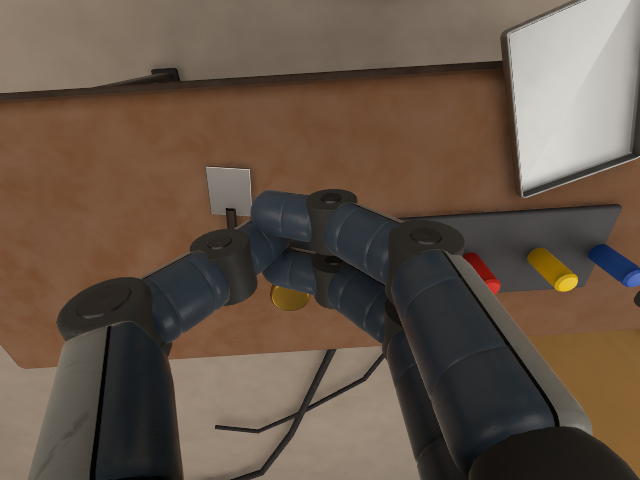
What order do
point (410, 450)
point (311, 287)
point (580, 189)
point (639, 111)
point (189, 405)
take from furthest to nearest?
point (410, 450) → point (189, 405) → point (580, 189) → point (639, 111) → point (311, 287)

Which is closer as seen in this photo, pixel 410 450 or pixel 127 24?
pixel 127 24

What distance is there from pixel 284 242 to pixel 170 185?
0.306 meters

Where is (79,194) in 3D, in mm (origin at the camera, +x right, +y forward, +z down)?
(-277, 373, -52)

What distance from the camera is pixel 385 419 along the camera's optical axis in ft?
6.805

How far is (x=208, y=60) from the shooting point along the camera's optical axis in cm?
100.1

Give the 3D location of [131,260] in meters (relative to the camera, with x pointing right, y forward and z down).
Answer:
(-0.246, 0.422, 0.027)

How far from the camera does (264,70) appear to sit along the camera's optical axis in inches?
40.17

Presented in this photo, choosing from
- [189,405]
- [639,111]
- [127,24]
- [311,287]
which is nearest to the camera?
[311,287]

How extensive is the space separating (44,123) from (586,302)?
735 mm

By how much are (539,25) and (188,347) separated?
590 millimetres

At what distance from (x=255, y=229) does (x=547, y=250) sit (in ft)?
1.445

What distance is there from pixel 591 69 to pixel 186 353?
628 millimetres

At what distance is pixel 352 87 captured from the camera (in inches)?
12.87

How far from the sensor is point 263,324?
0.491 metres

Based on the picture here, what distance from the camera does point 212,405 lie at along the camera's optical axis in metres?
1.932

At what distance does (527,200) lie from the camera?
0.396m

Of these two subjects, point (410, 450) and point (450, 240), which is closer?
point (450, 240)

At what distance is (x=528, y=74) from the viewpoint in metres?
0.320

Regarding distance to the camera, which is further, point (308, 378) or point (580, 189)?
point (308, 378)

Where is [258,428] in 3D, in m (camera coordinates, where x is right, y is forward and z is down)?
(-0.395, 2.078, 1.209)

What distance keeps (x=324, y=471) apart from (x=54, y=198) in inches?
107.00

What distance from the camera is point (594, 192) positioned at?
394mm
